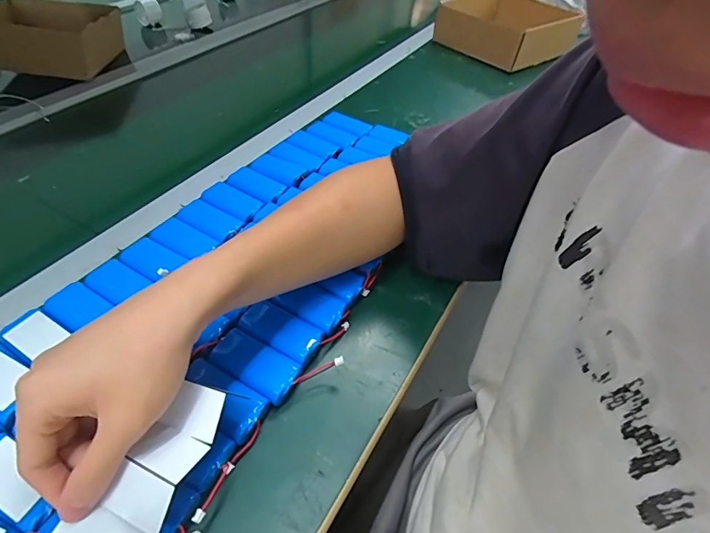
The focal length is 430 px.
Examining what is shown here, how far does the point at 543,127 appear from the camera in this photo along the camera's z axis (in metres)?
0.29

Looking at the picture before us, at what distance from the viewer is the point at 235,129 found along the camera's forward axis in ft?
3.52

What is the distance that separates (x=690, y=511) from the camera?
0.604 ft

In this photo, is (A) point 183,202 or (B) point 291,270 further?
(A) point 183,202

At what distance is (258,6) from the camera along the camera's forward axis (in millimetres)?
1051

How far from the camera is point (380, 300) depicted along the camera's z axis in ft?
1.32

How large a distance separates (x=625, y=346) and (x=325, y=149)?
0.40m

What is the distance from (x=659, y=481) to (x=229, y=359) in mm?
268

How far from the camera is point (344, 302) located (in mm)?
377

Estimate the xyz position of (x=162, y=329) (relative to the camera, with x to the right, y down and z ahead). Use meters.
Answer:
(-0.107, 0.035, 0.230)

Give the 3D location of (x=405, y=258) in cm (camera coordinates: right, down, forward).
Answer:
(4.9, -0.8, 43.4)

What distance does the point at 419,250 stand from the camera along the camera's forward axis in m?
0.39

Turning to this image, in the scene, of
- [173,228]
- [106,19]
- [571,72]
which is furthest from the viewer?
[106,19]

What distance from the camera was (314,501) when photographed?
283mm

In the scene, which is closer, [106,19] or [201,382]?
[201,382]

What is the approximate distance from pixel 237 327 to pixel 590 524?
0.26 meters

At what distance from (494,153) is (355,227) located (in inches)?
4.49

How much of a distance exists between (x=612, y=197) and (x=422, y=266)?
182 mm

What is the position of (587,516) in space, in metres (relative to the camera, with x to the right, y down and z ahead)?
(0.127, 0.138, 0.248)

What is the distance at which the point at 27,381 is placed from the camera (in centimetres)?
21.4

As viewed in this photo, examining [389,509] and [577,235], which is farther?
[389,509]

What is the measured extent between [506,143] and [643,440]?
0.20m

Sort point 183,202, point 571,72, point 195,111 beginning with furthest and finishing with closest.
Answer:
point 195,111, point 183,202, point 571,72
